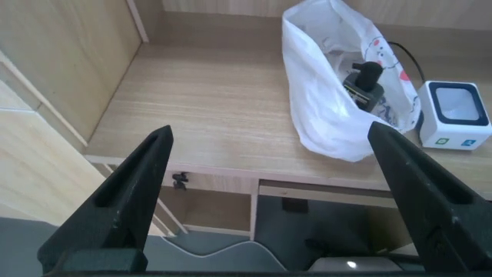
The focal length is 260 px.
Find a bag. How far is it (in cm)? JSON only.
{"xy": [330, 100], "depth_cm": 38.4}
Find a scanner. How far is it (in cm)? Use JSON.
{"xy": [457, 114], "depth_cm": 43.4}
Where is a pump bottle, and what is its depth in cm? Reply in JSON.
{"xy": [365, 83], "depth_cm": 40.2}
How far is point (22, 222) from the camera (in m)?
1.12
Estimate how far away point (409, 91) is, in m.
0.41
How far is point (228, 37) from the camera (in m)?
0.64
